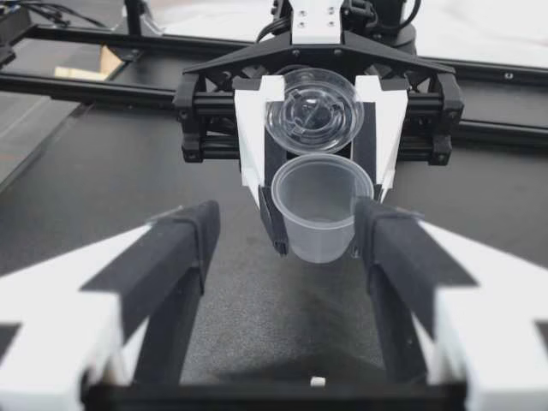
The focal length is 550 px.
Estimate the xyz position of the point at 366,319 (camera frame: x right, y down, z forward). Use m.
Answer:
(0.072, 0.080, 0.408)

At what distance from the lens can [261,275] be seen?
44.3 centimetres

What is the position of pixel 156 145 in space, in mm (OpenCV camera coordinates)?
(-126, -74, 601)

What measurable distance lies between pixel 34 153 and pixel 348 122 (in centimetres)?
43.6

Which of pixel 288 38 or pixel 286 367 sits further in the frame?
pixel 286 367

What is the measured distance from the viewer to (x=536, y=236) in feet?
1.616

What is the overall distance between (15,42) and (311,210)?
706 millimetres

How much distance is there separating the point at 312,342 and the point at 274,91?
193mm

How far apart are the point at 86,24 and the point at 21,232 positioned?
0.526 m

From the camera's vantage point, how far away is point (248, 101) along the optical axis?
10.93 inches

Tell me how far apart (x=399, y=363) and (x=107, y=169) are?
50.6 centimetres

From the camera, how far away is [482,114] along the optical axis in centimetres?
68.5

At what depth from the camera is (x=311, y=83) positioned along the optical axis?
0.270 m

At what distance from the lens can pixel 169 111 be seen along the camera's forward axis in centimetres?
66.9

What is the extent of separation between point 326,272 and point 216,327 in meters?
0.106

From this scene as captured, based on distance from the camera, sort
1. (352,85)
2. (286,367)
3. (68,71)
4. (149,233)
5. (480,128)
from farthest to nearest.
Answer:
(68,71) → (480,128) → (286,367) → (352,85) → (149,233)

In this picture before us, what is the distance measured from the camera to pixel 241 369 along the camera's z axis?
36.7 cm

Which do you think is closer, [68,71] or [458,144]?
[458,144]

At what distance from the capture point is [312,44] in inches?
11.41

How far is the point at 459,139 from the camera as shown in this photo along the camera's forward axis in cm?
62.9

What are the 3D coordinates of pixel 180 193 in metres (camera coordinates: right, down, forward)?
(-0.088, -0.019, 0.528)

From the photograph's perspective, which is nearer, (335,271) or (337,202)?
(337,202)

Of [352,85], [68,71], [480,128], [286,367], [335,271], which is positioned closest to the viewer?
[352,85]
